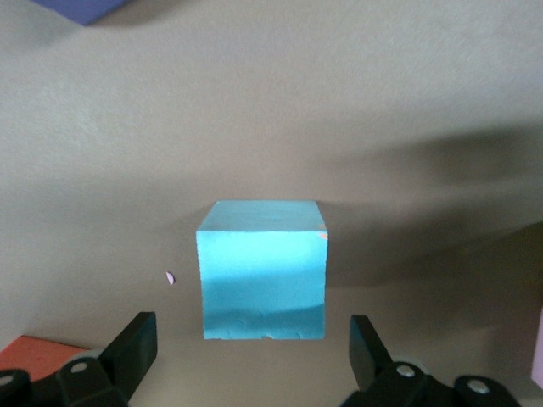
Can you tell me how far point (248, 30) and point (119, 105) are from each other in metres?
0.086

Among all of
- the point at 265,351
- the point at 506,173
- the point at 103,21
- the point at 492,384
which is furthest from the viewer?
the point at 265,351

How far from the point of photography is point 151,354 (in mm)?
145

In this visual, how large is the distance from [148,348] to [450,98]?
20.7cm

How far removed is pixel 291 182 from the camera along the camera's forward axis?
0.663 feet

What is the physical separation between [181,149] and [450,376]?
247 mm

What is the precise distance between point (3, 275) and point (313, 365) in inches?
8.65

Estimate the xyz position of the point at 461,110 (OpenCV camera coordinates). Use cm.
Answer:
(11.0, -5.7, 19.2)

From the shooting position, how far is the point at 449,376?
23.8 centimetres

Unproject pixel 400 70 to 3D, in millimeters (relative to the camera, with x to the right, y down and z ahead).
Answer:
(72, -78, 186)

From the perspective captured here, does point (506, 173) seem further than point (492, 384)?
Yes

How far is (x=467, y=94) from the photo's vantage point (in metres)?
0.189

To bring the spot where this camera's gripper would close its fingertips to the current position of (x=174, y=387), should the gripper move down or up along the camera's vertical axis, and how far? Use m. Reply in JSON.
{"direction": "down", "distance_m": 0.071}

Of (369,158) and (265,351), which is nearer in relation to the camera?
(369,158)

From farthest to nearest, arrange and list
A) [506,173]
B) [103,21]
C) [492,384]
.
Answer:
[506,173] > [103,21] > [492,384]

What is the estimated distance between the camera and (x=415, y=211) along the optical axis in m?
0.207

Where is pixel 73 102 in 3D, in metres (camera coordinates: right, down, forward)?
(-0.117, -0.061, 0.189)

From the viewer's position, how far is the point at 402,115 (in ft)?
0.631

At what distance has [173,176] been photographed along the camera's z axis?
7.90 inches

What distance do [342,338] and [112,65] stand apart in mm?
226

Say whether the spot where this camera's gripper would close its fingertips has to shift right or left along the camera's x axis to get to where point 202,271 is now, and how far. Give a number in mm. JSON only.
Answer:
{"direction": "left", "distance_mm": 22}

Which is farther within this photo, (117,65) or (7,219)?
(7,219)

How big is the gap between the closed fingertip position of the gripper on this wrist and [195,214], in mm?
82

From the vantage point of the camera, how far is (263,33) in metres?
0.181

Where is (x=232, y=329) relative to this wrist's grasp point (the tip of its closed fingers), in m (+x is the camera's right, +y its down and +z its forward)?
(-0.009, -0.005, -0.010)

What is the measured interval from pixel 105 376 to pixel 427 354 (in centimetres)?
21.7

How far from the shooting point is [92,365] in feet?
0.345
